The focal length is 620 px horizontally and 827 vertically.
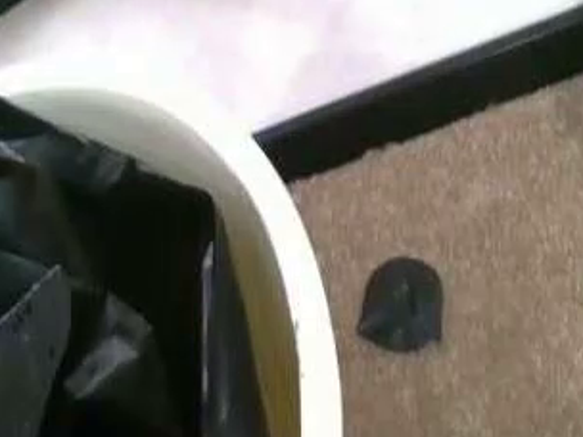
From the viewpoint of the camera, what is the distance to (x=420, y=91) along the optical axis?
0.52 m

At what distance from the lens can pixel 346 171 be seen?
54.2 cm

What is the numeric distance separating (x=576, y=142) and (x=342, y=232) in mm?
190

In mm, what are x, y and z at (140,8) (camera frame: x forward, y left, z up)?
(432, 104, 108)

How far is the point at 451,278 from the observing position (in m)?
0.48

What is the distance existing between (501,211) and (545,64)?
0.10 m

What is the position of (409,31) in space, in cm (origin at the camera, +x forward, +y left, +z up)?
(48.6, -8.8, 10.6)

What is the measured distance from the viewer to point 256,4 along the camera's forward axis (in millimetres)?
447

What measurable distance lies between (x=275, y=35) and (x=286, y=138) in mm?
77

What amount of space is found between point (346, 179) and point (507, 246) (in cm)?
13.7

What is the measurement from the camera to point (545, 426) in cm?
41.4

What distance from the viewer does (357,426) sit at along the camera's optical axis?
44.5cm

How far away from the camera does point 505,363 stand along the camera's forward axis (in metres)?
0.44

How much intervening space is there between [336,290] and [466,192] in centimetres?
12.0

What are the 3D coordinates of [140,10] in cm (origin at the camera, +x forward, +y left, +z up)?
(43.2, 10.4, 10.7)

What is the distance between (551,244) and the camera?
0.47 metres

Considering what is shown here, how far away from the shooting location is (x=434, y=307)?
471mm

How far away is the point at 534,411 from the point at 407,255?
12.8cm
